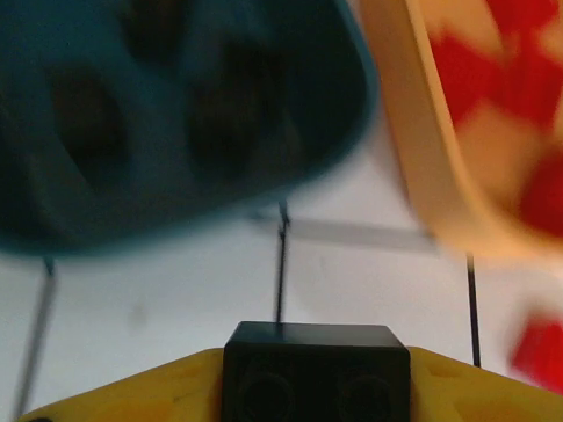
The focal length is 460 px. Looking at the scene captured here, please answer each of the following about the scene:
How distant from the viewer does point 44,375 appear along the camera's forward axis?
18.9 cm

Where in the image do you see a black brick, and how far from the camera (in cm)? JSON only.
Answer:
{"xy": [316, 392], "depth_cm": 7.5}

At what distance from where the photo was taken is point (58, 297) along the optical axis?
199mm

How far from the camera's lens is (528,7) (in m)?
0.265

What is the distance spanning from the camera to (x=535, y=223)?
23.7cm

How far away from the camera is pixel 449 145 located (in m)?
0.175

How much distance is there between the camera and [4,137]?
0.678ft

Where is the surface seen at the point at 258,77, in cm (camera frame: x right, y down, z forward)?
(-1.1, -6.5, 22.0)

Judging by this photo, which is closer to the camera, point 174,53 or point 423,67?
point 423,67

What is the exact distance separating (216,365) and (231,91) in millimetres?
146

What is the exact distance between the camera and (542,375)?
203 mm

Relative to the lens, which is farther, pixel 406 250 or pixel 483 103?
pixel 483 103

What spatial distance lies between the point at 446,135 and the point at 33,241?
0.149 metres

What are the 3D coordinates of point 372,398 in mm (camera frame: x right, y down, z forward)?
(15, 31, 75)

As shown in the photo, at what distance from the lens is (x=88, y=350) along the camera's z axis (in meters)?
0.194

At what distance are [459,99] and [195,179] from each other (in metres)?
0.139

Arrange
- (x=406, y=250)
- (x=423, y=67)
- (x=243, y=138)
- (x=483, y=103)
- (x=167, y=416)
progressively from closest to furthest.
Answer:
(x=167, y=416) < (x=423, y=67) < (x=243, y=138) < (x=406, y=250) < (x=483, y=103)

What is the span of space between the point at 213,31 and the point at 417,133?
12.0 cm
